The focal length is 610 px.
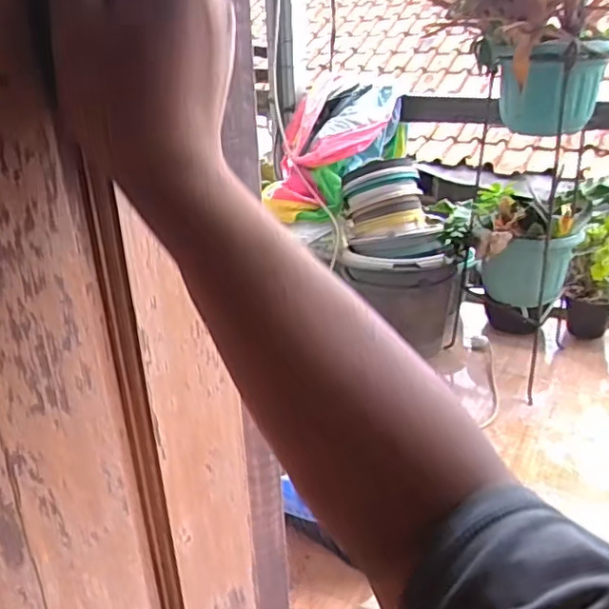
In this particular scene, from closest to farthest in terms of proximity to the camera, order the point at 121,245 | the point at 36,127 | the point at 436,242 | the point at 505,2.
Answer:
1. the point at 36,127
2. the point at 121,245
3. the point at 505,2
4. the point at 436,242

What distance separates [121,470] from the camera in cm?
39.3

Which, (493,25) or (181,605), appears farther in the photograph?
(493,25)

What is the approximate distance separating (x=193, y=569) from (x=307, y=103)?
4.922 feet

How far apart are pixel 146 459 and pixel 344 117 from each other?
145.3cm

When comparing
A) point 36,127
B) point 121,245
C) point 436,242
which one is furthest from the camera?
point 436,242

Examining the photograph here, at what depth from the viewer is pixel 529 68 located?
1.28 meters

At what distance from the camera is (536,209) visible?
1.33 m

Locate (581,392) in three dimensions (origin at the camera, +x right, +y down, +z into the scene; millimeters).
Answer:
(730, 232, 1615)

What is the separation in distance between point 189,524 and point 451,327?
132.3 cm

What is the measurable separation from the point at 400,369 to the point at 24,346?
19.0cm

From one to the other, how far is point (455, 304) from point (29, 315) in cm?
144.1

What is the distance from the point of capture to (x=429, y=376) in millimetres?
310

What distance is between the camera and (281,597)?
72.2 centimetres

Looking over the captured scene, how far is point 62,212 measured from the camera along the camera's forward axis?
1.039ft

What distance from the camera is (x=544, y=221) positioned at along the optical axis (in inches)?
51.29

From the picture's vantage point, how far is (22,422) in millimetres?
317

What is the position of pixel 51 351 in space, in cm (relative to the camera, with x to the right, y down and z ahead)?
(-13.4, 2.5, 32.5)

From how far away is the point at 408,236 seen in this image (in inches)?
63.01

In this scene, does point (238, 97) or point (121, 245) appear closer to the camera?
point (121, 245)

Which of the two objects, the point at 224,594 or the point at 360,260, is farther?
the point at 360,260

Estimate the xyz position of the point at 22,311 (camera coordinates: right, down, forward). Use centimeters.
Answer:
(-14.1, 0.4, 30.5)

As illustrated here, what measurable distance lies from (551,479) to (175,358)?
3.474 ft
